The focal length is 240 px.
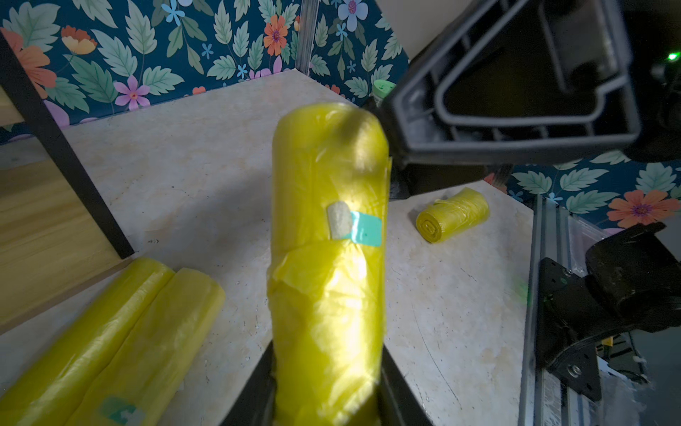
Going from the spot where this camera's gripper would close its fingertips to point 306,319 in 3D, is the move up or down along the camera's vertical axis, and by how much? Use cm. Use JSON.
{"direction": "up", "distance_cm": 2.3}

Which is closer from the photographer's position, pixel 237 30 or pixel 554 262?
pixel 554 262

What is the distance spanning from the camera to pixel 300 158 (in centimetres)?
7.6

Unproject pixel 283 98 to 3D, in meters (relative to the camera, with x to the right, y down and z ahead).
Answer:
(-0.117, -0.275, 0.601)

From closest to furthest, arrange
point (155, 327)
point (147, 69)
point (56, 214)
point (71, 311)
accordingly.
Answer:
1. point (155, 327)
2. point (71, 311)
3. point (56, 214)
4. point (147, 69)

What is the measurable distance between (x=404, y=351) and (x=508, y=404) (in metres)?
0.13

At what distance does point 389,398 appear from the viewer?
65 millimetres

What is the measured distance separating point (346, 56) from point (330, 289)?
0.78 meters

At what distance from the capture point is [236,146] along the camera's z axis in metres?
0.44

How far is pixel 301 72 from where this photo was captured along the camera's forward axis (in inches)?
28.56

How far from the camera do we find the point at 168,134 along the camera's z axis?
41.8 cm

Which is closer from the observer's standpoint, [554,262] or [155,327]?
[155,327]

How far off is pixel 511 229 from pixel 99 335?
2.045 feet

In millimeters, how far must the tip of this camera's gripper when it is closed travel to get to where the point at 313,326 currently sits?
36

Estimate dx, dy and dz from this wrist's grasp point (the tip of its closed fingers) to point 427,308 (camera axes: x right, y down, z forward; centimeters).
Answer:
(13.3, 6.9, 22.6)

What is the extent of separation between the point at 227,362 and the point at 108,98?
19.27 inches

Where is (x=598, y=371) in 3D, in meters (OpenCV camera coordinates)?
(0.335, 0.181, 0.294)

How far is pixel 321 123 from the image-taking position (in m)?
0.08

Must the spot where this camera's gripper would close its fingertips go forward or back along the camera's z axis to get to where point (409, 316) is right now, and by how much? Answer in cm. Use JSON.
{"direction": "forward", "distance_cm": 21.3}

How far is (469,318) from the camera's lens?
327 mm

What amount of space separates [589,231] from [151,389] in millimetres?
796

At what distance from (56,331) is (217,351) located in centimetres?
14.5

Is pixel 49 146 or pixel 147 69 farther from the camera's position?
pixel 147 69

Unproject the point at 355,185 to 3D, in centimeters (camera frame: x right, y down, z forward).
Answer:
(0.8, -0.9, 7.6)

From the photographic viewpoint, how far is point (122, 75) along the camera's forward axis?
428 millimetres

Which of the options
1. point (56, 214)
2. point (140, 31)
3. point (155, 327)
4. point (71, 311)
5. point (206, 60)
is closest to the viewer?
point (155, 327)

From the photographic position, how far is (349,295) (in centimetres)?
7.0
